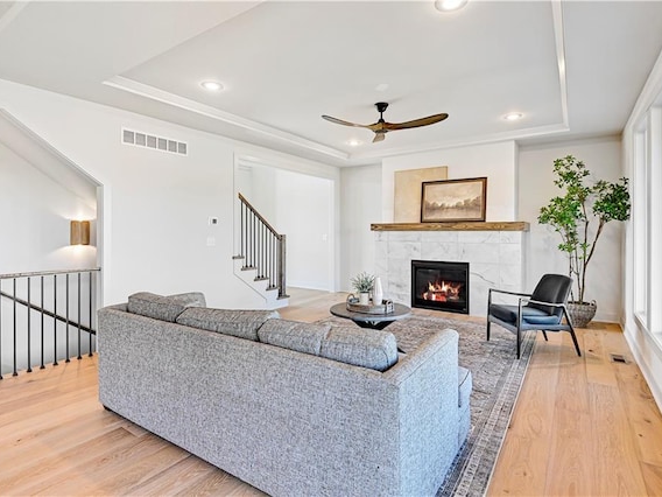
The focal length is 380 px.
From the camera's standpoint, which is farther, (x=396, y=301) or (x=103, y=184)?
(x=396, y=301)

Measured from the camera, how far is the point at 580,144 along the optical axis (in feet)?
16.7

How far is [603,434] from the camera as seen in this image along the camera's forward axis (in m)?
2.25

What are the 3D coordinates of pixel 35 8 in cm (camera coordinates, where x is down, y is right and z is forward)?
(-138, -170, 224)

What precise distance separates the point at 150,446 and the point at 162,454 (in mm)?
136

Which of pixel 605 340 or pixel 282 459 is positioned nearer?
pixel 282 459

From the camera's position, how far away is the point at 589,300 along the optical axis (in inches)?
205

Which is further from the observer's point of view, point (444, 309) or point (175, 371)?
point (444, 309)

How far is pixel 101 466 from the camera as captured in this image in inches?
81.4

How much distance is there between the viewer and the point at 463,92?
12.1 feet

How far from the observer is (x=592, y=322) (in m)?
5.02

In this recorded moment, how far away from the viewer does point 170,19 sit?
2.25 metres

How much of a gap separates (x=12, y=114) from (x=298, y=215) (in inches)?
213

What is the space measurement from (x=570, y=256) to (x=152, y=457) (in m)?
5.20

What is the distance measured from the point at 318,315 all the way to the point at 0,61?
14.1 feet

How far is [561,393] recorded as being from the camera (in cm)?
284

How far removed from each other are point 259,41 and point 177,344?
2.14 meters

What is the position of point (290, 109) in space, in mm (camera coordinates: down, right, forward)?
(-1557, -444, 4217)

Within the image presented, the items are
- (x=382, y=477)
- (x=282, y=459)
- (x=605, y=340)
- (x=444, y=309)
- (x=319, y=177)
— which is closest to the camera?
(x=382, y=477)

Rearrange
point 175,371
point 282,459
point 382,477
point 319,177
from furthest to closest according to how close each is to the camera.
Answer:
1. point 319,177
2. point 175,371
3. point 282,459
4. point 382,477

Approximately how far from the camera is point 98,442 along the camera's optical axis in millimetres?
2300

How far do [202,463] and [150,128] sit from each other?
12.0ft

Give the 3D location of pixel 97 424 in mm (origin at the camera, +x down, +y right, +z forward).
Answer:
(1147, -1524, 2519)
